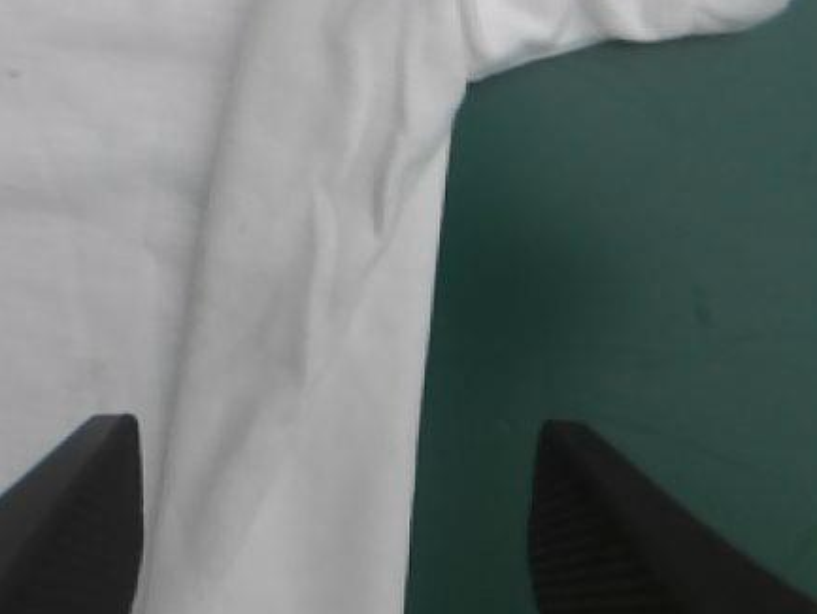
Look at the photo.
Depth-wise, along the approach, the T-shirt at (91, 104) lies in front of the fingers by 98mm.
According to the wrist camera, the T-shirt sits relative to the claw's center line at 29mm up.
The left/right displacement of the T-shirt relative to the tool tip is 53mm to the left.
